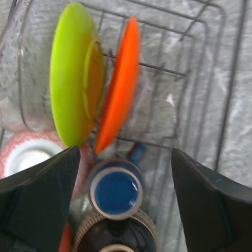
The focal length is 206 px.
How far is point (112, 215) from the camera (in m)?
0.200
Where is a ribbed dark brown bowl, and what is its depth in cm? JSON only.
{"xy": [114, 242], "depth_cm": 22.1}
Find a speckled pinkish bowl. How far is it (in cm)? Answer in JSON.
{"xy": [9, 154], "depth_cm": 22.1}
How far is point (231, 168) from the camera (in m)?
0.325
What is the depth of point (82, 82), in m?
0.182
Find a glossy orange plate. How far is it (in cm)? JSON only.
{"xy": [120, 87], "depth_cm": 16.4}
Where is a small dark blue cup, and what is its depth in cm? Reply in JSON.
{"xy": [115, 191], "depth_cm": 20.2}
